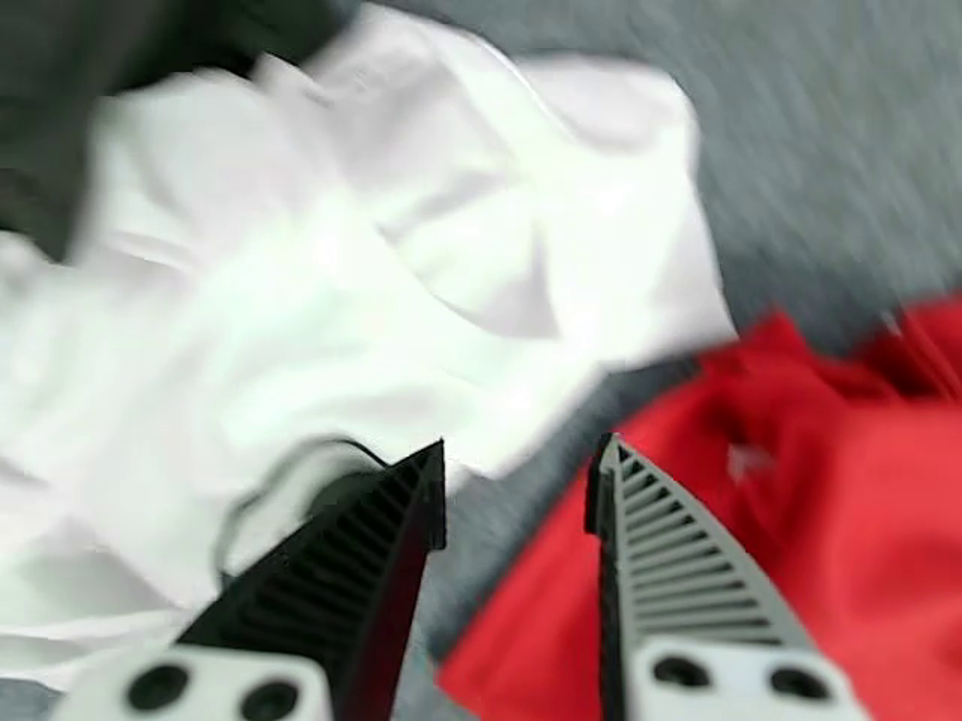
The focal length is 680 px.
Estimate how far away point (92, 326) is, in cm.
19.3
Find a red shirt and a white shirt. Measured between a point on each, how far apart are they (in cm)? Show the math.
Red shirt: at (842, 496), depth ≈ 17.7 cm
White shirt: at (376, 269), depth ≈ 20.5 cm
Difference across the image ≈ 13.9 cm
Depth difference = 20.5 - 17.7 = 2.8 cm
Total distance = √(difference across the image² + depth difference²) = √(13.9² + 2.8²) = 14.2 cm
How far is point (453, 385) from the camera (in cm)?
20.6
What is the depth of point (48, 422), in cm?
19.4
